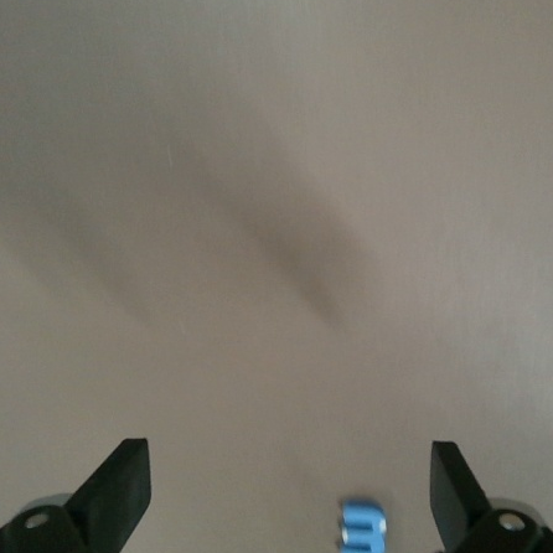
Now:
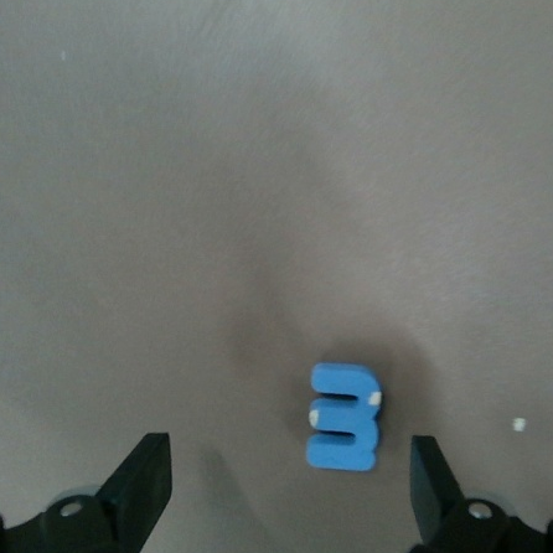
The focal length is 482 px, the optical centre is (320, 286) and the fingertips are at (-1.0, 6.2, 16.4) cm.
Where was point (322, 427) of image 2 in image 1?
[350, 544]
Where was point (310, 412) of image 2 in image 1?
[343, 536]
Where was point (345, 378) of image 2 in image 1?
[363, 514]
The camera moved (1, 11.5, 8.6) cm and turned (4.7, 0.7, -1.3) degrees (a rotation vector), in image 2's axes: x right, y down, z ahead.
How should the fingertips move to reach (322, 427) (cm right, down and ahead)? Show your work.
Match in image 1: (350, 544)
Lens distortion: small
With the camera's turn undone = (350, 544) rotated by (-4.7, -0.7, 1.3) degrees = (339, 598)
Disparity in y = 598 - 427 = 171 px
Pixels from centre = 598 - 286 = 312 px
Depth = (focal length * move down - pixels from centre * move ahead) / disparity = (482 * 11.5 - 312 * 8.6) / 171 = (5543 - 2683.2) / 171 = 2859.8 / 171 = 16.7 cm
Right of the camera = (x - centre x) * depth / focal length = (322 - 320) * 16.7 / 482 = 0.1 cm
Down from the camera = (y - centre y) * depth / focal length = (427 - 286) * 16.7 / 482 = 4.9 cm
Offset = (right, down, depth) - fingertips = (0.1, 4.9, 16.7) - (-1.0, 6.2, 16.4) = (1.1, -1.3, 0.3) cm
Between the fingers? maybe
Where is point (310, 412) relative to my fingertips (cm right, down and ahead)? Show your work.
Match in image 1: (343, 536)
Lens distortion: small
With the camera's turn undone = (343, 536) rotated by (-4.7, -0.7, 1.3) degrees = (332, 589)
Disparity in y = 589 - 412 = 177 px
Pixels from centre = 589 - 286 = 303 px
Depth = (focal length * move down - pixels from centre * move ahead) / disparity = (482 * 11.5 - 303 * 8.6) / 177 = (5543 - 2605.8) / 177 = 2937.2 / 177 = 16.6 cm
Right of the camera = (x - centre x) * depth / focal length = (310 - 320) * 16.6 / 482 = -0.3 cm
Down from the camera = (y - centre y) * depth / focal length = (412 - 286) * 16.6 / 482 = 4.3 cm
Offset = (right, down, depth) - fingertips = (-0.3, 4.3, 16.6) - (-1.0, 6.2, 16.4) = (0.7, -1.9, 0.2) cm
Between the fingers? no
